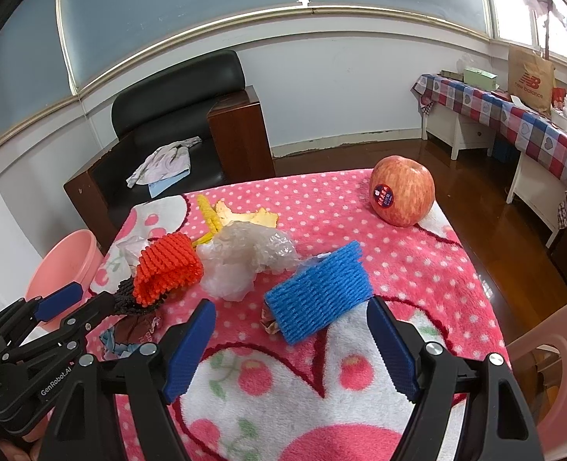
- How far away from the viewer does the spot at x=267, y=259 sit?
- ~19.0 centimetres.
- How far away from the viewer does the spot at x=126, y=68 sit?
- ~98.1 centimetres.
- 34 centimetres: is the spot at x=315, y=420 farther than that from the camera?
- No.
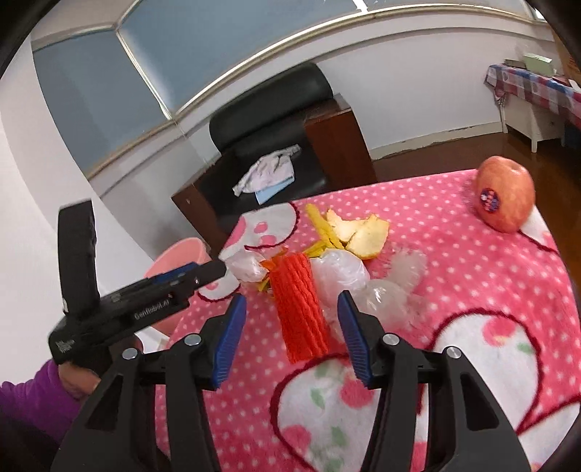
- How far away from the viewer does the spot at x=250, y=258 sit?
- ~26.1 centimetres.
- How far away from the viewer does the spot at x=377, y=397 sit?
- ~13.6 centimetres.
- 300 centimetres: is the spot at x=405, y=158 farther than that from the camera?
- No.
